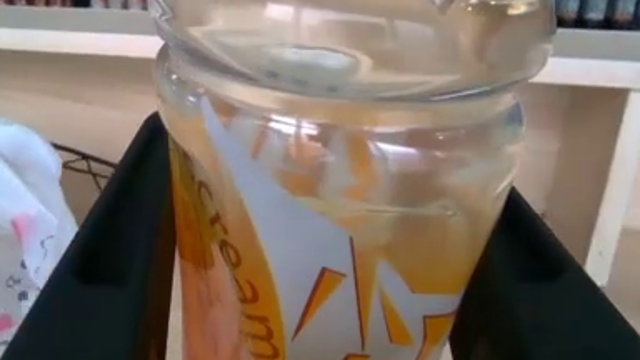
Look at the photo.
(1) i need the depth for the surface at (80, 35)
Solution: 417 millimeters
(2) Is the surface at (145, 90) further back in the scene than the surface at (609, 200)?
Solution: Yes
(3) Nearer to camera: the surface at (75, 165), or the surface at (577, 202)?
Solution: The surface at (577, 202)
